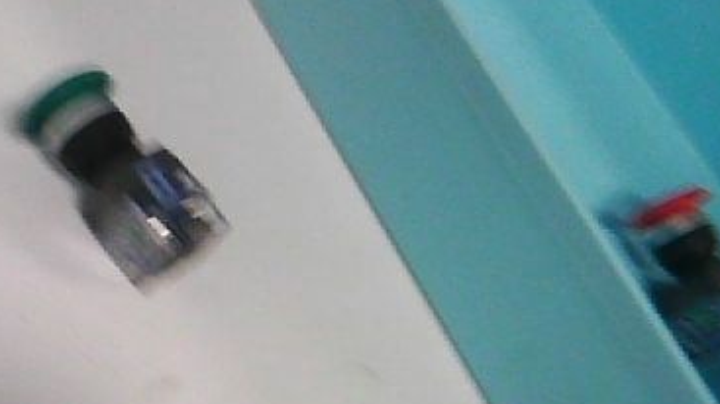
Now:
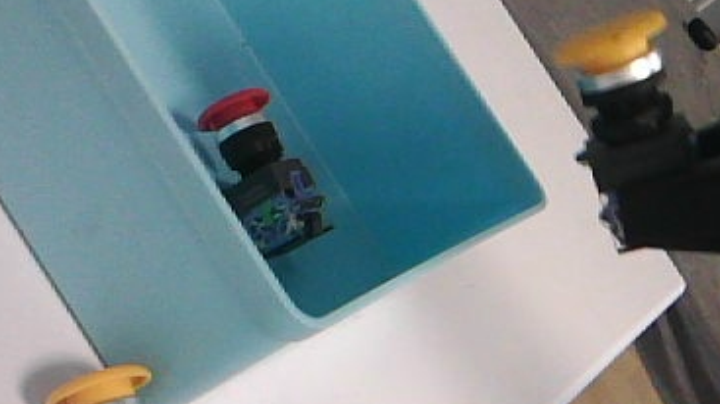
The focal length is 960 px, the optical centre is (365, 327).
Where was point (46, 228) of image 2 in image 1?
[482, 348]
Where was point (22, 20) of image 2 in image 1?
[467, 159]
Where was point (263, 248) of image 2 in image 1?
[698, 355]
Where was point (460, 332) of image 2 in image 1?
out of view
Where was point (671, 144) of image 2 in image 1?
out of view
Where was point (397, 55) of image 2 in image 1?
out of view
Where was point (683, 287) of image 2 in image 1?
out of view
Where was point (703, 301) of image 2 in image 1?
out of view
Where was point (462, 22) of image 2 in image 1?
out of view
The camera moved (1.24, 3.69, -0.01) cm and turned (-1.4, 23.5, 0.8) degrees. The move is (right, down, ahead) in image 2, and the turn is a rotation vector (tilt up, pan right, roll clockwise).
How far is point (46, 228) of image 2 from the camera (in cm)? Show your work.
Match in image 1: (482, 348)
Lens distortion: small
With the camera's turn undone = (482, 348) rotated by (1.4, -23.5, -0.8) degrees = (80, 326)
Parallax in y = 326 - 228 = 98 px
Pixels from centre = 326 - 327 = -1 px
Depth = (focal length * move down - pixels from centre * move ahead) / parallax = (960 * 3.69 - (-1) * (-0.01)) / 98 = (3542.4 - 0.01) / 98 = 3542.39 / 98 = 36.1 cm
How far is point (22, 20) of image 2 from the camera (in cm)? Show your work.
Match in image 1: (467, 159)
Lens distortion: small
With the camera's turn undone = (467, 159) rotated by (1.4, -23.5, -0.8) degrees = (60, 128)
Parallax in y = 128 - 20 = 108 px
Pixels from centre = 128 - 327 = -199 px
Depth = (focal length * move down - pixels from centre * move ahead) / parallax = (960 * 3.69 - (-199) * (-0.01)) / 108 = (3542.4 - 1.99) / 108 = 3540.41 / 108 = 32.8 cm
